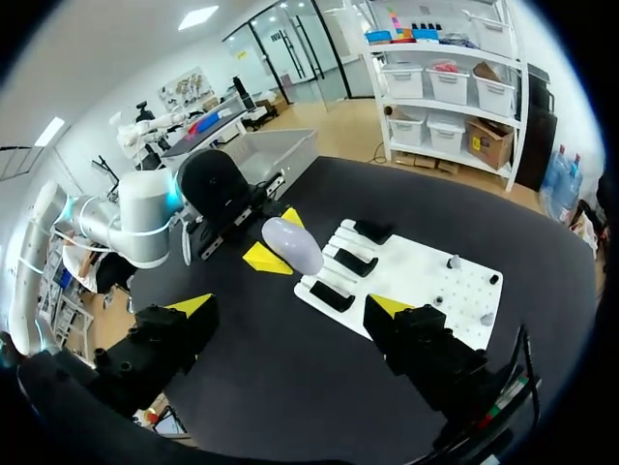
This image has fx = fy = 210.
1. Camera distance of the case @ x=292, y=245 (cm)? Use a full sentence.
Looking through the camera, the case @ x=292, y=245 is about 14.6 cm away.
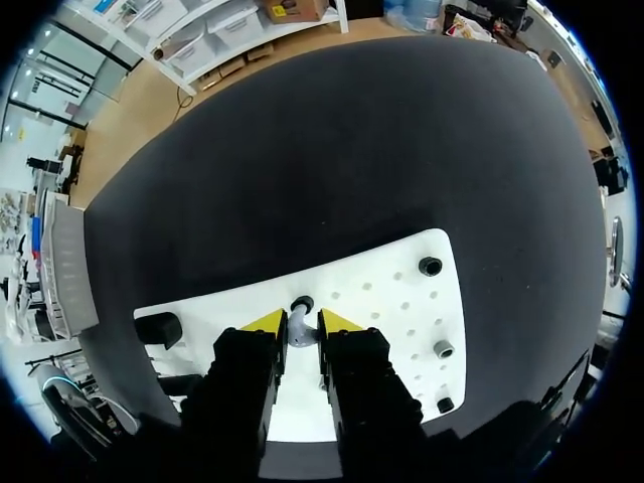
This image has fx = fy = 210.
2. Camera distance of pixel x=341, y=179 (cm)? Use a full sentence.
Looking through the camera, pixel x=341, y=179 is about 13.5 cm away.
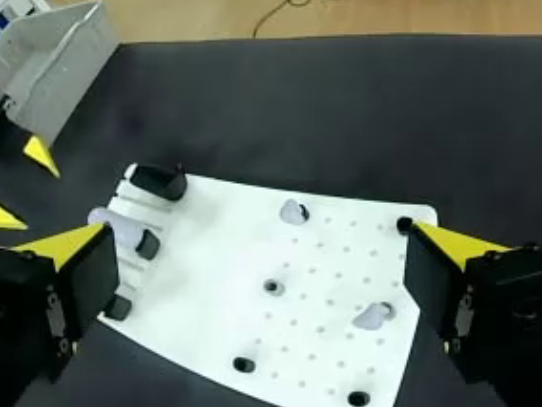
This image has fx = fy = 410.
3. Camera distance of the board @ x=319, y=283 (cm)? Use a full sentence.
Looking through the camera, the board @ x=319, y=283 is about 27.9 cm away.
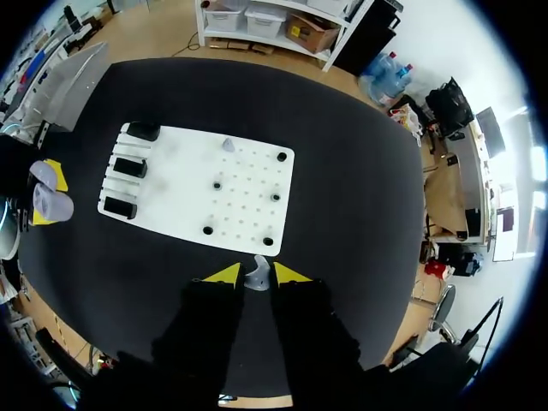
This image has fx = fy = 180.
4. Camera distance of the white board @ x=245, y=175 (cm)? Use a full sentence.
Looking through the camera, the white board @ x=245, y=175 is about 24.9 cm away.
